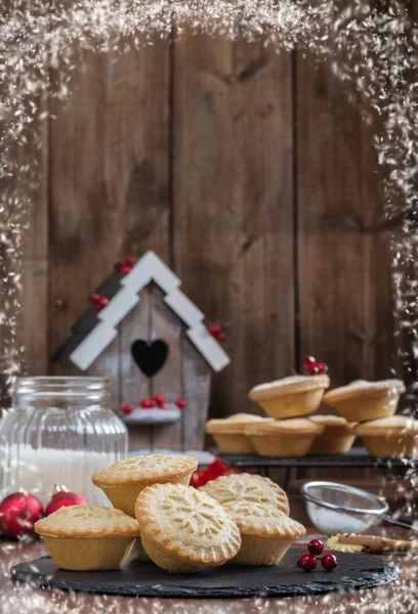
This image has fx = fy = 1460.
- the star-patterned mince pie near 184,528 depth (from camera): 0.94 m
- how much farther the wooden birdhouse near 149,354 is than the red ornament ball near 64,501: 0.24 m
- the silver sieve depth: 1.14 m
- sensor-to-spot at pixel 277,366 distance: 1.45 m
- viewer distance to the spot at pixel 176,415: 1.34 m
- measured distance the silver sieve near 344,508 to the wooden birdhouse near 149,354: 0.30 m
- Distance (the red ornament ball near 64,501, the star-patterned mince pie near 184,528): 0.21 m
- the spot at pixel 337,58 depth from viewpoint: 1.47 m
